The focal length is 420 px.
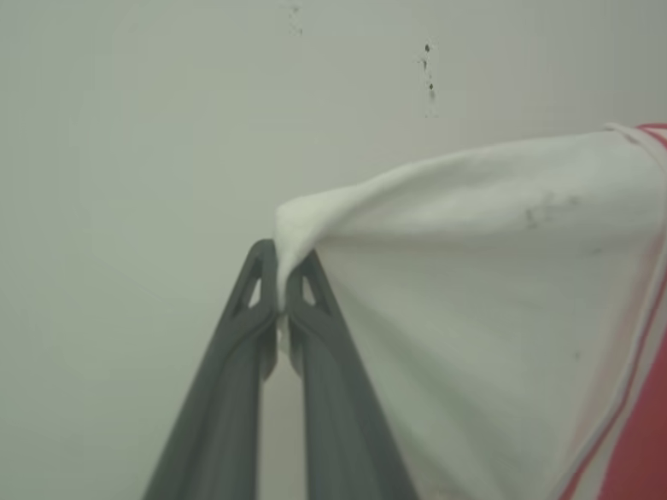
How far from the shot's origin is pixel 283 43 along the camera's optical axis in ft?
1.10

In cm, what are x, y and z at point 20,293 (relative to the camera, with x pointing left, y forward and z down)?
(19.1, 24.0, 2.8)

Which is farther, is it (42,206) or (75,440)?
(75,440)

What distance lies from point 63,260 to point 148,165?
0.09 meters

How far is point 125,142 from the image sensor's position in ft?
0.93

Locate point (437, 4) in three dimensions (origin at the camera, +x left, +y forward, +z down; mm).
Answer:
(-97, 379, -229)

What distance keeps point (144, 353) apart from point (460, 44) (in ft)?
1.26

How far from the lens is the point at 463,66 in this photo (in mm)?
399

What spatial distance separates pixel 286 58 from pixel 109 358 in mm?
268

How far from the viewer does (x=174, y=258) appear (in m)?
0.28

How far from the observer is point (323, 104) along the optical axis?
352 mm

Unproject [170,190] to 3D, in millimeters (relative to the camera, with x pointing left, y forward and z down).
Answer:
(117, 290, -43)

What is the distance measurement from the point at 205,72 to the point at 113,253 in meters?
0.16

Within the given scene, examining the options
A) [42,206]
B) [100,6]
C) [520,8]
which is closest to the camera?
[42,206]

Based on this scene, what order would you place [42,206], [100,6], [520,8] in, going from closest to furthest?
[42,206] → [100,6] → [520,8]

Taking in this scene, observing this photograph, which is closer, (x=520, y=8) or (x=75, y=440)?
(x=75, y=440)

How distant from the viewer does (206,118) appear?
12.30 inches

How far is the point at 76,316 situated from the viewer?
0.854 feet

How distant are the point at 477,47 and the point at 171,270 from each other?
1.134 ft

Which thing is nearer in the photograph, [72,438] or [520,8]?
[72,438]

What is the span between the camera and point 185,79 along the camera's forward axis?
1.014 ft

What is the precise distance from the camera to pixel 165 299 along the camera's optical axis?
10.79 inches

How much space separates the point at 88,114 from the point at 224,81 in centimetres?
10.4
